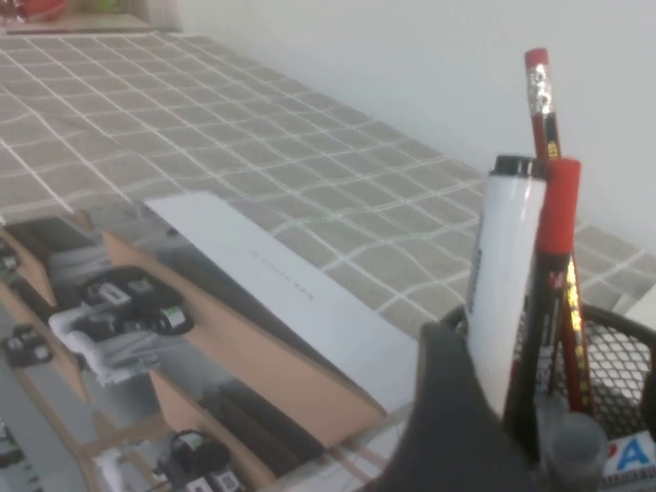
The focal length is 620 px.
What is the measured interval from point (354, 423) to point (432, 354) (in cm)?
15.5

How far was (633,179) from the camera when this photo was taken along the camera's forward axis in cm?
47.8

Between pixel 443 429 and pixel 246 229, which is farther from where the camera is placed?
pixel 246 229

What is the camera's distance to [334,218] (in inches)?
17.17

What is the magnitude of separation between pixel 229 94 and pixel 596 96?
35.6 centimetres

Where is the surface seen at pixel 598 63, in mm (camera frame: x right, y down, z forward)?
(213, -146, 477)

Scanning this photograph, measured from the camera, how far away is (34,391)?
0.232m

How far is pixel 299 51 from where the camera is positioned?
0.728m

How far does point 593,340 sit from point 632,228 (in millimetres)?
335

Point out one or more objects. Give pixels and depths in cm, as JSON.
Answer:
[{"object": "white marker", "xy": [502, 277], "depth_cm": 16.5}]

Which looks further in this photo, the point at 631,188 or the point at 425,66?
the point at 425,66

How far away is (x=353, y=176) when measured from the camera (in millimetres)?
515

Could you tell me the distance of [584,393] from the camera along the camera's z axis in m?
0.186

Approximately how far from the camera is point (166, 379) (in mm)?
248

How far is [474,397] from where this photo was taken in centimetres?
8.3

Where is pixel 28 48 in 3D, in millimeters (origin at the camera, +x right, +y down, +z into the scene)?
(-322, -226, 690)

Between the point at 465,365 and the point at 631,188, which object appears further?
the point at 631,188

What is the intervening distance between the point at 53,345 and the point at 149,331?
0.125 ft
